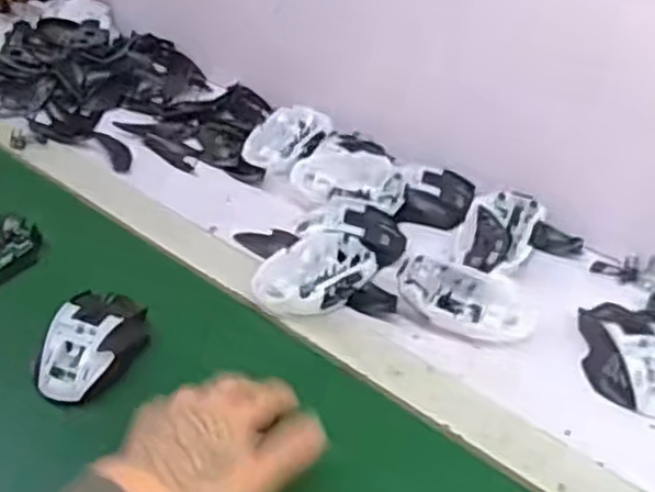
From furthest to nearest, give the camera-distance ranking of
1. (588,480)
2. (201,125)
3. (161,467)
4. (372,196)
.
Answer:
(201,125) > (372,196) > (588,480) > (161,467)

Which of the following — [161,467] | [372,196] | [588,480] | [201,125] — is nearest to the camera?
[161,467]

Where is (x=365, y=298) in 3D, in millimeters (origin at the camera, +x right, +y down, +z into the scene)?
(32, 47, 738)

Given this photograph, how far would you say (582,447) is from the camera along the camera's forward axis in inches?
25.15

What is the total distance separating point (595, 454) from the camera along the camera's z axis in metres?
0.633

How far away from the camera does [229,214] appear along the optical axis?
0.842 meters

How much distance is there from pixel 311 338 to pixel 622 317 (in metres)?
0.263

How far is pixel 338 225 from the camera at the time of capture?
78.5 centimetres

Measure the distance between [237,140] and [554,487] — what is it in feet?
1.756

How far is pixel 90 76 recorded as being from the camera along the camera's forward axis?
1.022m

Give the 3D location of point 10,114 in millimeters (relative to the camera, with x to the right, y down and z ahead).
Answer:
(-397, -164, 970)

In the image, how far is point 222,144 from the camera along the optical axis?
949 mm

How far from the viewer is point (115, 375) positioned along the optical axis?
0.648 metres

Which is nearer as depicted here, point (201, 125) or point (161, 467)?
point (161, 467)

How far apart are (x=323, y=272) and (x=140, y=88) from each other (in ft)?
1.428

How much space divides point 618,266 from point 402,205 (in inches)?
8.22

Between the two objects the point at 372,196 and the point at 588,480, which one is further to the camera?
the point at 372,196

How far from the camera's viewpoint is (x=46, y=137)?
3.082 ft

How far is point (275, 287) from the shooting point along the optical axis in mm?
718

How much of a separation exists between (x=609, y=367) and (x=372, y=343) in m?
0.188

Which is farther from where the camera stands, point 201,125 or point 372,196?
point 201,125

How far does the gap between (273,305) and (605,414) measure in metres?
0.276

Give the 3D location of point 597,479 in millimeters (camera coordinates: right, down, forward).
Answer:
(190, 167, 612)
